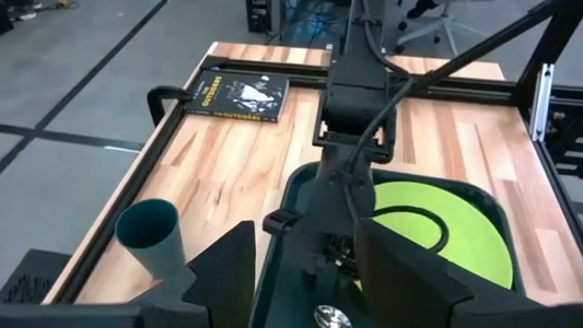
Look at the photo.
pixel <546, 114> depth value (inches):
28.9
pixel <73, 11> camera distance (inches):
125.6
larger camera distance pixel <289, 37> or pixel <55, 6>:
pixel <55, 6>
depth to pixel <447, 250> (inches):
21.4
